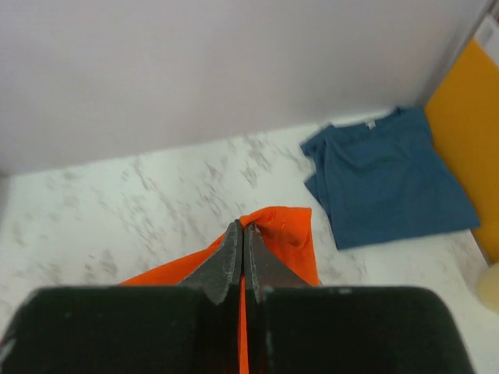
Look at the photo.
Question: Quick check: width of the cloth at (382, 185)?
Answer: 9.5 in.

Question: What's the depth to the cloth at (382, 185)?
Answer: 22.4 in.

